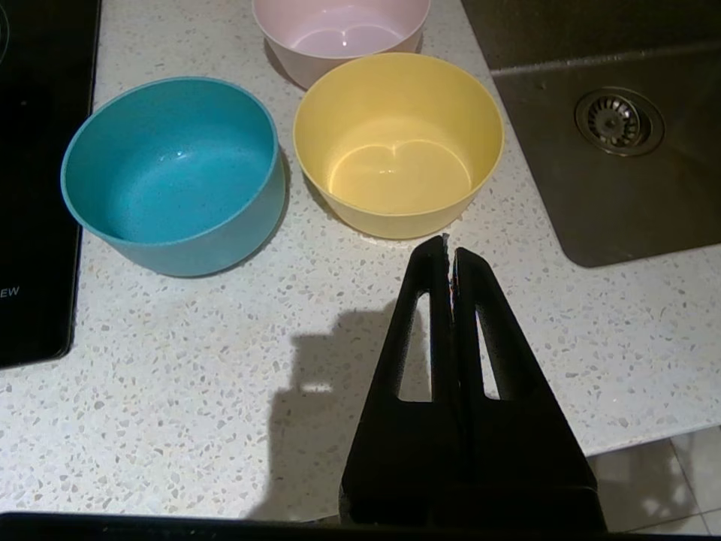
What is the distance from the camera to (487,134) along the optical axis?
0.938 ft

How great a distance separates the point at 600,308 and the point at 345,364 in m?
0.147

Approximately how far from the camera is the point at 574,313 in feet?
0.874

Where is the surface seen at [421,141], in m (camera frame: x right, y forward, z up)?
(0.041, 0.323, 0.085)

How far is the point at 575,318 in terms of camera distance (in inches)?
10.44

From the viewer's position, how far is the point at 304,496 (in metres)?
0.238

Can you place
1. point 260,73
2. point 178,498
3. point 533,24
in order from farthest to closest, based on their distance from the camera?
1. point 533,24
2. point 260,73
3. point 178,498

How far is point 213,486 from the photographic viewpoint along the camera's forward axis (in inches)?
9.55

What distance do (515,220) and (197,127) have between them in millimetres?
206

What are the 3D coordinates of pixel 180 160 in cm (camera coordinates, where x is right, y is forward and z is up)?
(-11.3, 32.0, 7.0)

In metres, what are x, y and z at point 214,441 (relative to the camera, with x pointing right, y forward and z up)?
(-0.073, 0.251, -0.086)

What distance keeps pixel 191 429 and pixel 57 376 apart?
0.262 ft

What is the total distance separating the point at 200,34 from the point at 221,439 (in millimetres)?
288

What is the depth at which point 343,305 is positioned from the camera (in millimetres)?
277

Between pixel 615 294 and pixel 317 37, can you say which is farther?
pixel 317 37

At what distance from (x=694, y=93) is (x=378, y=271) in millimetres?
624

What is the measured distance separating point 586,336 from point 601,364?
0.016 m

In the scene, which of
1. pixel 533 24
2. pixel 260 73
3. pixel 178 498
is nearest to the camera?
pixel 178 498

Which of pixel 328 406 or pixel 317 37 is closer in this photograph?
pixel 328 406

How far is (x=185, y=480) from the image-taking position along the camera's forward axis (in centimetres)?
24.5

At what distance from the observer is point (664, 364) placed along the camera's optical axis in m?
0.252

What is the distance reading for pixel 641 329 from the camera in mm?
260
